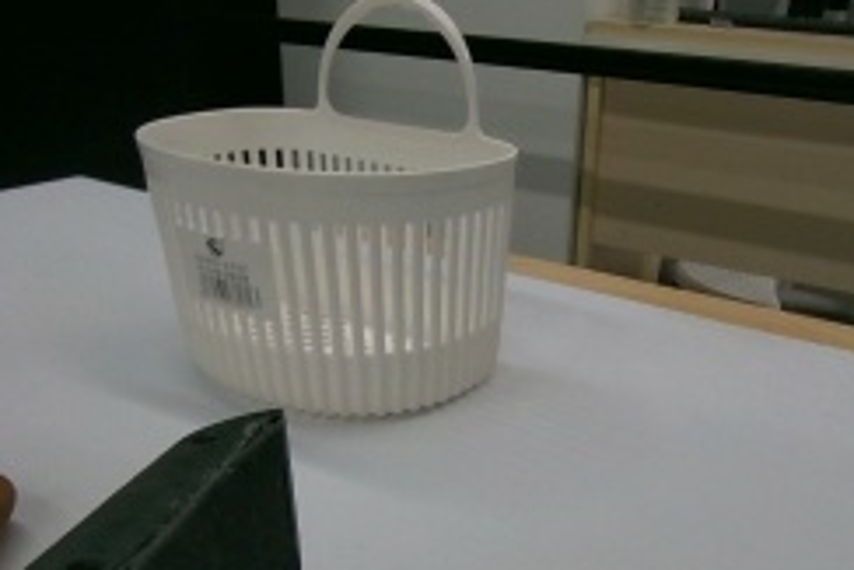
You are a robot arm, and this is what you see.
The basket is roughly 15.4 centimetres across.
